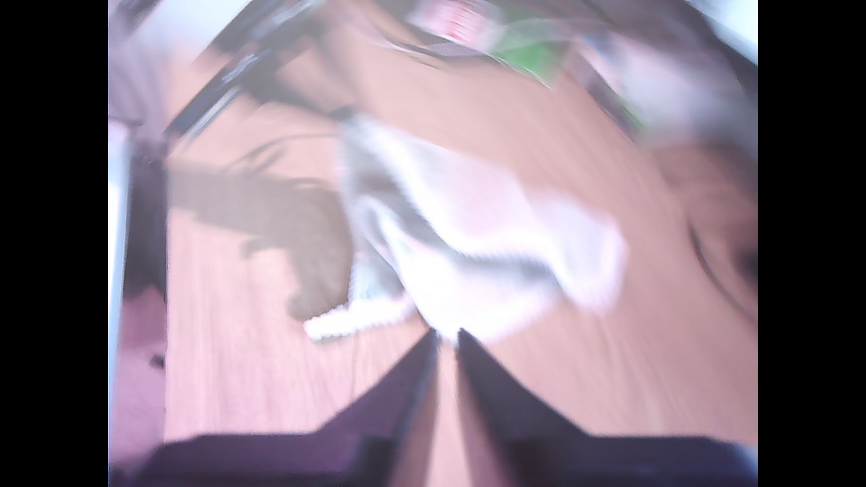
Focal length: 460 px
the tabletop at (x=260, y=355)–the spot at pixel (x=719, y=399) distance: 30.7 cm
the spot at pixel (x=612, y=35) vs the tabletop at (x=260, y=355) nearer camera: the tabletop at (x=260, y=355)
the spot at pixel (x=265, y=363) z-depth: 28.9 cm
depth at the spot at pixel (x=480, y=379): 9.8 cm
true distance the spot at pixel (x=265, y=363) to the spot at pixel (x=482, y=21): 52.7 cm
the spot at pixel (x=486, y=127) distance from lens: 50.0 cm
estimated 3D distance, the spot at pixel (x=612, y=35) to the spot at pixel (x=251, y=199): 46.1 cm
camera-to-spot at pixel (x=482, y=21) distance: 62.0 cm
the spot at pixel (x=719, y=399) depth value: 31.4 cm
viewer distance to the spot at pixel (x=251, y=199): 38.7 cm
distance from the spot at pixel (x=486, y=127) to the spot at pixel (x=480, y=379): 43.4 cm
